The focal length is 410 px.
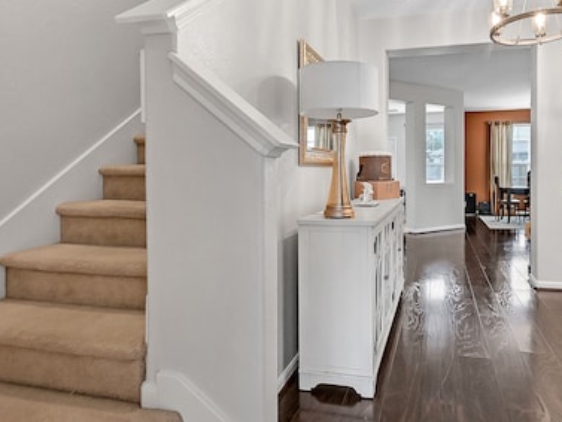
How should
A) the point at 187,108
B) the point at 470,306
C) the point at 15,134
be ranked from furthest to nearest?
1. the point at 470,306
2. the point at 15,134
3. the point at 187,108

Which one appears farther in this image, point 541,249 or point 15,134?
point 541,249

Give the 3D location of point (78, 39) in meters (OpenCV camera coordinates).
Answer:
(-1.08, -0.94, 2.37)

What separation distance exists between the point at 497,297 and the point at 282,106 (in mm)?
2605

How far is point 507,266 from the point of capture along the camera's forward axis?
15.0 feet

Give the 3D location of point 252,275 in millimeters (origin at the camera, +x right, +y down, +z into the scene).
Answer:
(-73, 186, 1263)

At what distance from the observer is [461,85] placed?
7.25 metres

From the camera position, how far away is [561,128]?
348cm

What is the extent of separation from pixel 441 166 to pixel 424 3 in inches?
190

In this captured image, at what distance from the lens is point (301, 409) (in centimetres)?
202

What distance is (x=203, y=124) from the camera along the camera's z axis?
1.29 m

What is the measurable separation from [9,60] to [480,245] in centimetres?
593

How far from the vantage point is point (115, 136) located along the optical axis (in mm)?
2665

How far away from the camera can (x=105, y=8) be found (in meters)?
2.49

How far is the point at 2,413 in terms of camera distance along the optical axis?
1422 mm

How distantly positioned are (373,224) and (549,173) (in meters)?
2.62

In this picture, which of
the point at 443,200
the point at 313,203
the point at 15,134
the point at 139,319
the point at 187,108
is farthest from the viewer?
the point at 443,200

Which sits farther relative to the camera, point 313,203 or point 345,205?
point 313,203

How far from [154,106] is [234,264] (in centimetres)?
56

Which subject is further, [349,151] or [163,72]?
[349,151]

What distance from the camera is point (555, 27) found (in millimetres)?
3481

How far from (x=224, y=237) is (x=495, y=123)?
10.4 m

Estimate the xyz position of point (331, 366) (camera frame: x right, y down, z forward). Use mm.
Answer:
(276, 788, 2148)
